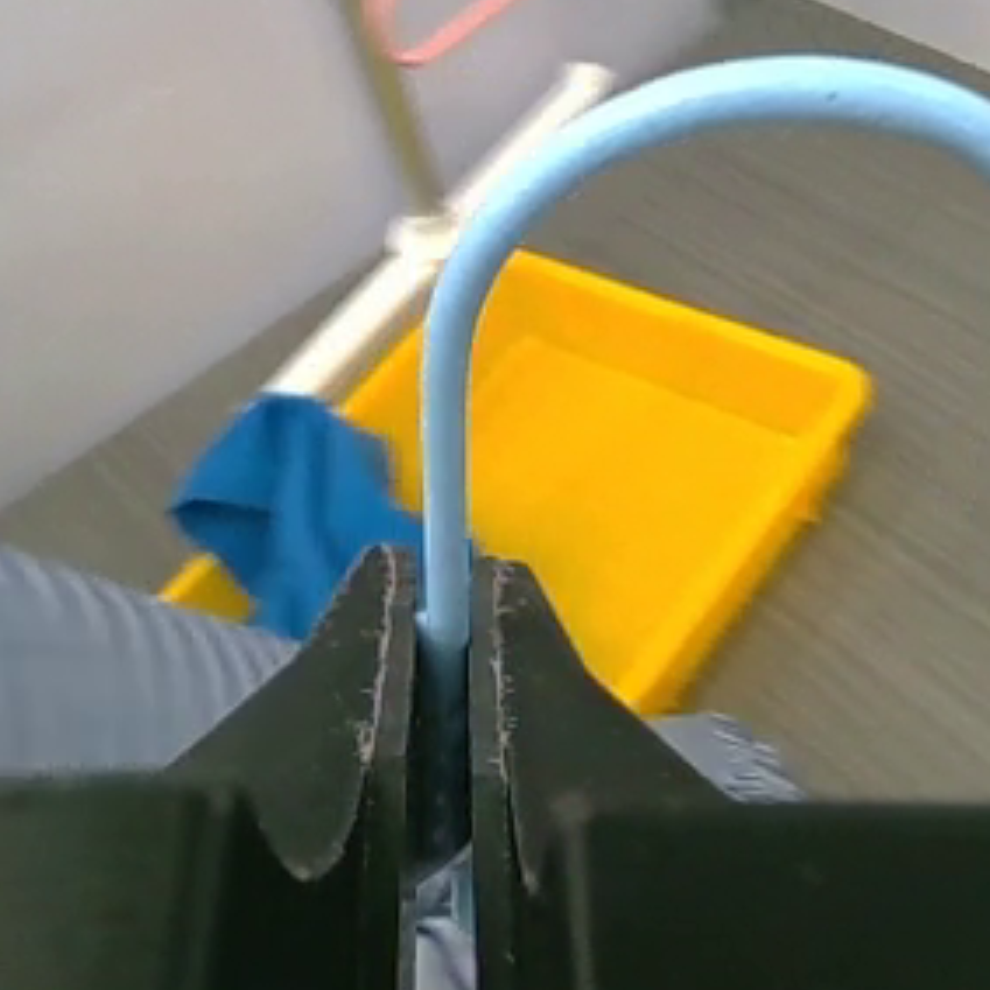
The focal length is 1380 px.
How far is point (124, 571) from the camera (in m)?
0.798
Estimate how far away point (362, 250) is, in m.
0.956
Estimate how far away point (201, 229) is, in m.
0.868
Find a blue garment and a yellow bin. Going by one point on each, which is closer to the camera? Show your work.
Blue garment: at (281, 498), depth ≈ 66.2 cm
Yellow bin: at (655, 442), depth ≈ 75.8 cm
Comparison: 66.2 < 75.8
Closer to the camera: blue garment
